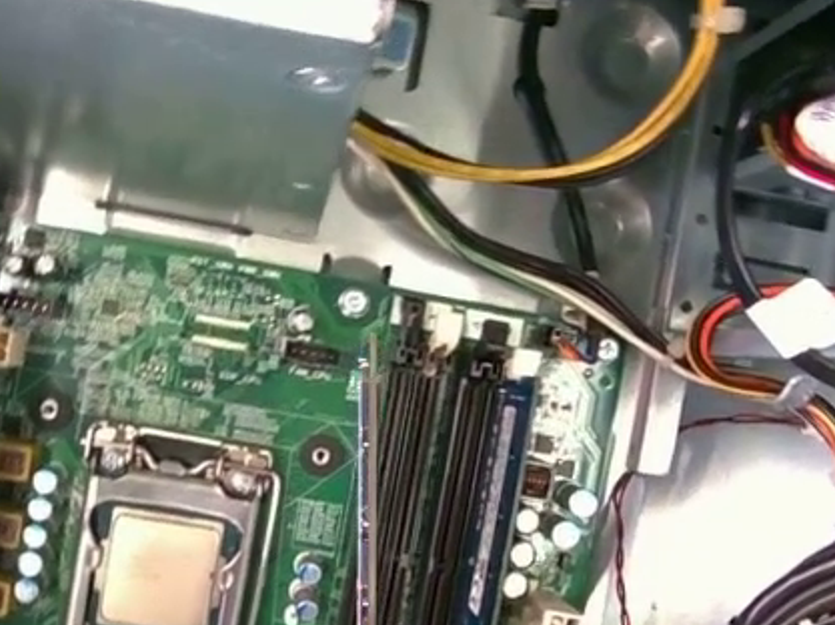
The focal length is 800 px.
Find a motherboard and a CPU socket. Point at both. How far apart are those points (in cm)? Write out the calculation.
Motherboard: at (31, 469), depth ≈ 21.0 cm
CPU socket: at (177, 513), depth ≈ 21.5 cm
Difference across the image ≈ 4.0 cm
Depth difference = 21.5 − 21.0 = 0.5 cm
Total distance = √(difference across the image² + depth difference²) = √(4.0² + 0.5²) = 4.0 cm
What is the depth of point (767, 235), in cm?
23.2
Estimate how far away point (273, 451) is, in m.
0.221
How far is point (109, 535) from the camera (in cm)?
21.3
